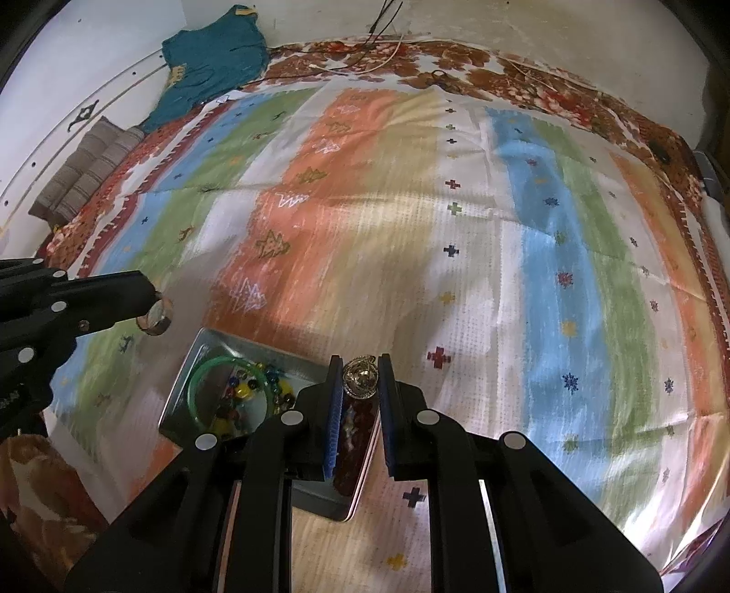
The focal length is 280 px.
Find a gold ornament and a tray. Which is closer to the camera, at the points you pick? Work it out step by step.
Gold ornament: at (361, 377), depth ≈ 11.7 cm
Tray: at (196, 361), depth ≈ 17.5 cm
Depths: 11.7 < 17.5
Closer to the camera: gold ornament
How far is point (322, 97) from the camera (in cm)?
47.3
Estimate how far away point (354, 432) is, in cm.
18.6
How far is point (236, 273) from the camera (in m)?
0.27
